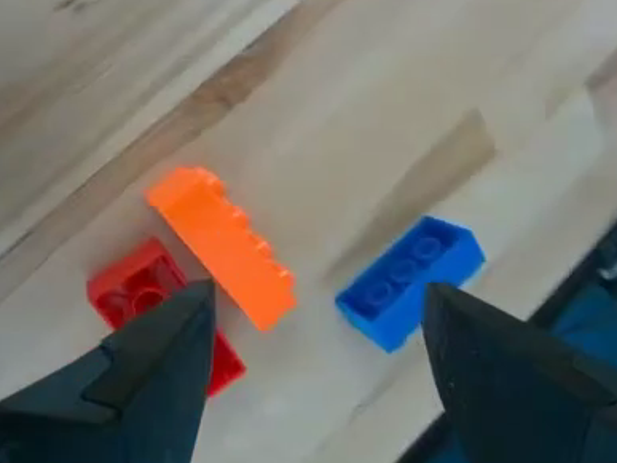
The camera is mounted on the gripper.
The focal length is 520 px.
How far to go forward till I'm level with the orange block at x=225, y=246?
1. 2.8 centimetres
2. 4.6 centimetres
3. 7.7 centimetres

3.

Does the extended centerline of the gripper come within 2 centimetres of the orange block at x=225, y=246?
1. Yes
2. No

2.

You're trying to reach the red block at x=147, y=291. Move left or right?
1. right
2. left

2.

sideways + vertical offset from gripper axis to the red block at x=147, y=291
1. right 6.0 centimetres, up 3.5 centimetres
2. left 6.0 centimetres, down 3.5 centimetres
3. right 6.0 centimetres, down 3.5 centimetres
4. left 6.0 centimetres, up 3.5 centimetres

2.

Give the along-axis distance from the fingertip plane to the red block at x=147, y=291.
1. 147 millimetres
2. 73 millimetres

2.

